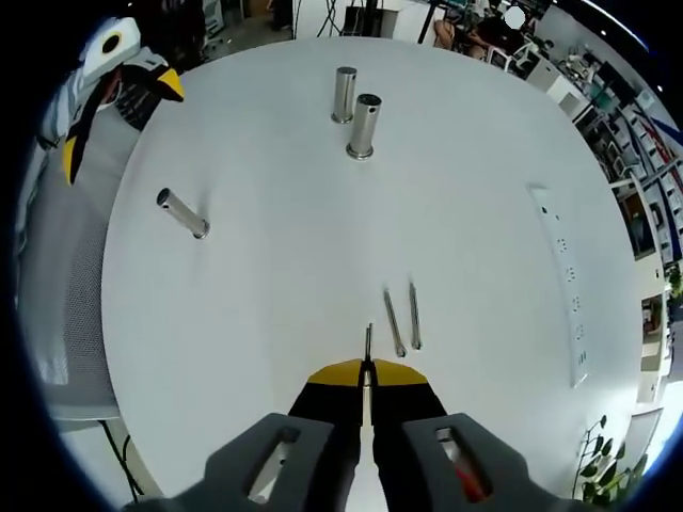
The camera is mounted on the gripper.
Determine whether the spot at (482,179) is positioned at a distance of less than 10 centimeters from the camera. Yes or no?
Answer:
no
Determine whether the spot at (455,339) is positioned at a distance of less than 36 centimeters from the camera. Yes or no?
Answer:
yes
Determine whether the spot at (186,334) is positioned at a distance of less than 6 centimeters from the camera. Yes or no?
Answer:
no
